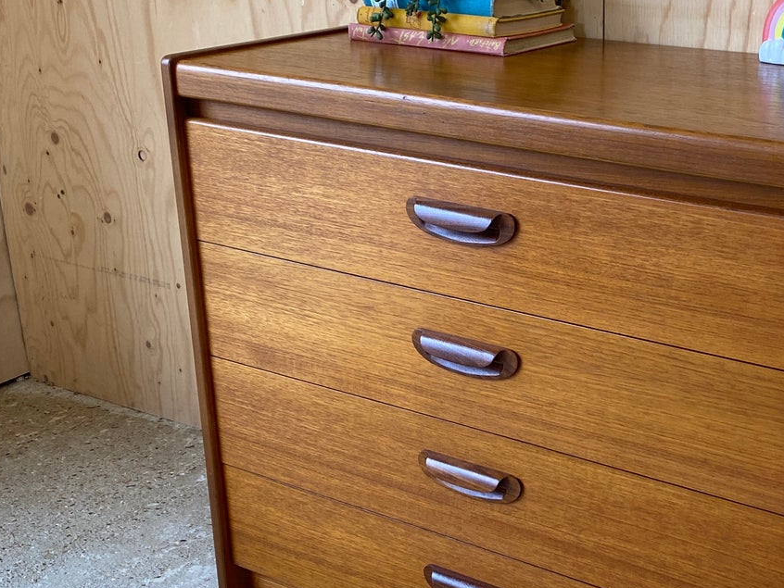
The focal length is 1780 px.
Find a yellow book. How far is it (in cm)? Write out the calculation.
Position in the image: (471, 22)
Opposite edges: (359, 18), (560, 24)
Size in pixels = sqrt((560 - 359)^2 + (24 - 18)^2) = 201 px
True size: about 23.4 cm
Depth = focal length * true size / size in pixels = 1780 * 23.4 / 201 = 207.2 cm
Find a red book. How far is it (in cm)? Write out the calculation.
Position in the image: (467, 40)
Opposite edges: (349, 36), (575, 38)
Size in pixels = sqrt((575 - 349)^2 + (38 - 36)^2) = 226 px
True size: about 26.1 cm
Depth = focal length * true size / size in pixels = 1780 * 26.1 / 226 = 205.6 cm
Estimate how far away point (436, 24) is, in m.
2.08
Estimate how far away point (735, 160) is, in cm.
160.9
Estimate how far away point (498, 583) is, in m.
1.95
